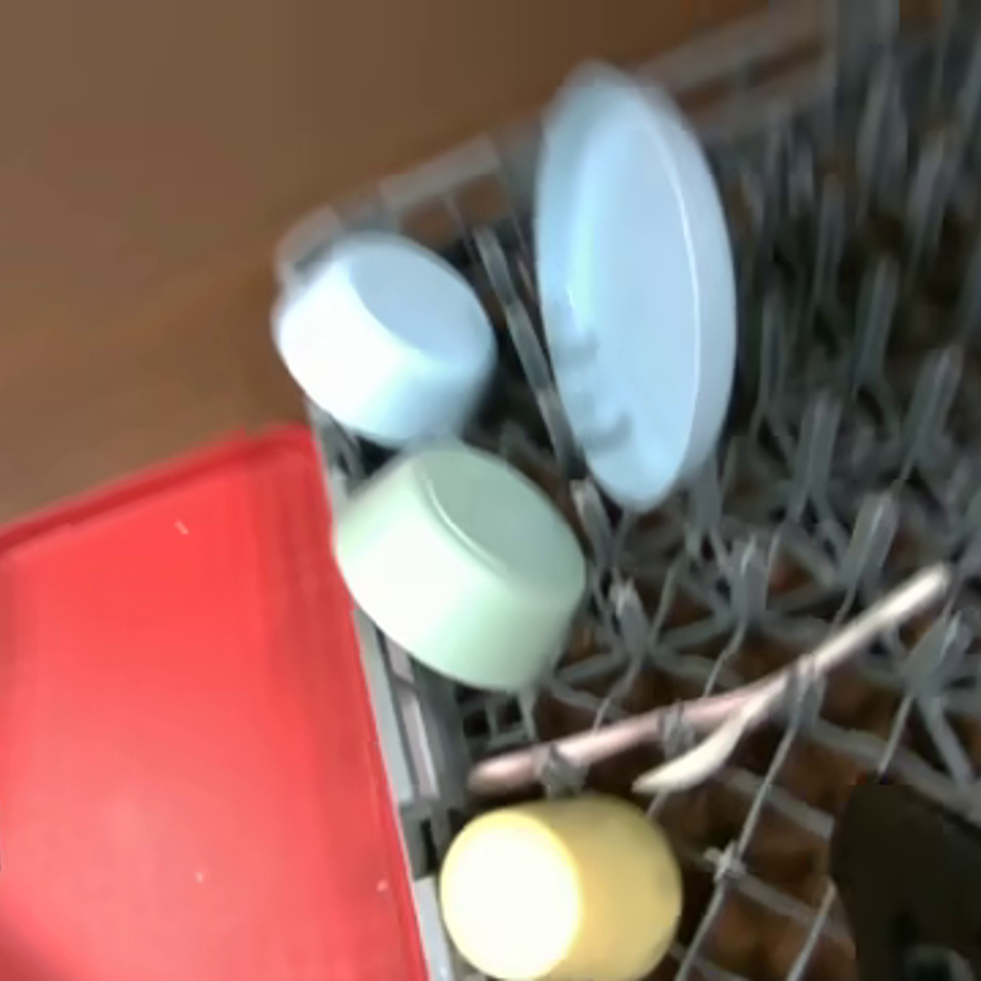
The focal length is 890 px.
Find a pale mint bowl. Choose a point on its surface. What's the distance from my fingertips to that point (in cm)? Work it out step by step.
Where the fingertips would meet: pixel (409, 813), depth ~ 9.5 cm
Pale mint bowl: pixel (461, 557), depth ~ 35.6 cm
Ahead = object depth - fingertip depth = 35.6 - 9.5 = 26.1 cm
Right of the fingertips ~ 2.1 cm
Down from the fingertips ~ -0.7 cm
Total distance = sqrt(ahead**2 + right**2 + down**2) = sqrt(26.1**2 + 2.1**2 + (-0.7)**2) = 26.2 cm
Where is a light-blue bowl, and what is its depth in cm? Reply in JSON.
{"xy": [385, 344], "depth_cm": 43.2}
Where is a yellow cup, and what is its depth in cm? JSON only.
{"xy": [557, 886], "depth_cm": 30.8}
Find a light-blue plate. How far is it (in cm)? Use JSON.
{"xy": [641, 273], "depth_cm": 42.3}
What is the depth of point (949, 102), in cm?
48.9
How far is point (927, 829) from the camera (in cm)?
7.9
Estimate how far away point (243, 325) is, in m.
0.640
